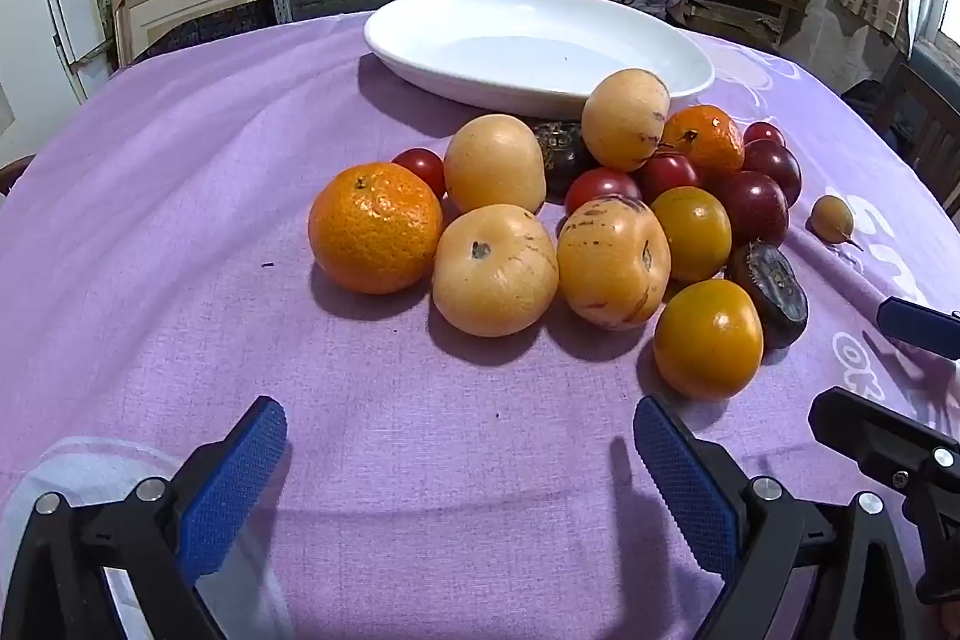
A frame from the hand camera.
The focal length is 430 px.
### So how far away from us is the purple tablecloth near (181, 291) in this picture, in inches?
Maybe 6.2 inches.

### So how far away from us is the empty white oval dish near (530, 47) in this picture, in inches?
Maybe 12.1 inches.

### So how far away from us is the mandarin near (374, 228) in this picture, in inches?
Maybe 5.0 inches.

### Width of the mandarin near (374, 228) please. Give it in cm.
roughly 4.4 centimeters

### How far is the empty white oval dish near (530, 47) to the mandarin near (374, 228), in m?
Close to 0.261 meters.

